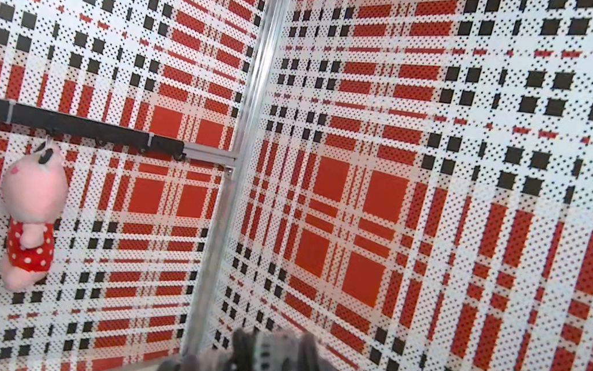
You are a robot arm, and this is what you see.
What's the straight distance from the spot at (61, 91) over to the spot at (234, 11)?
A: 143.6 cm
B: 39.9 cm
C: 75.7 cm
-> B: 39.9 cm
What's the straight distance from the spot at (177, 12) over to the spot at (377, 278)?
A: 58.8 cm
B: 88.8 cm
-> A: 58.8 cm
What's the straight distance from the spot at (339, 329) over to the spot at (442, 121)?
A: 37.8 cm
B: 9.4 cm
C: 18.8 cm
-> A: 37.8 cm
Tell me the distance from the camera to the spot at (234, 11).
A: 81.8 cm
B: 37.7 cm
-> A: 81.8 cm
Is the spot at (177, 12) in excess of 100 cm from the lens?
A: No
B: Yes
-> A: No
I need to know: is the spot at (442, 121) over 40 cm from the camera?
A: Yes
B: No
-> A: Yes
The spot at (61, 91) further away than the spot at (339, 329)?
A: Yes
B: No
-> B: No
